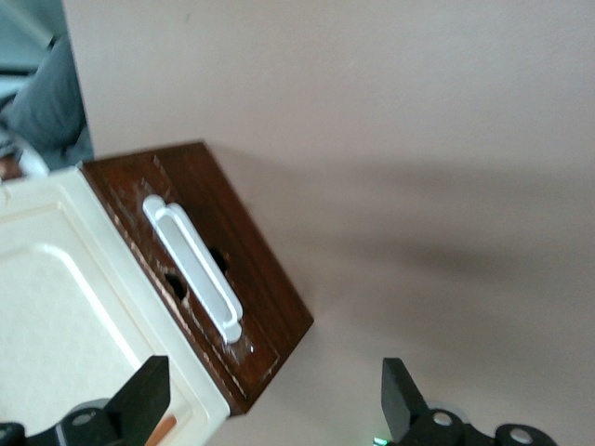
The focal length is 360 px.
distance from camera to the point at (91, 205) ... 15.6 in
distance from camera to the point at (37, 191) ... 14.3 in
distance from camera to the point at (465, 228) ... 18.0 in
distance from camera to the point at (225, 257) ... 19.9 in
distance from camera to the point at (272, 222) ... 23.0 in
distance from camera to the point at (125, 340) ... 14.5 in
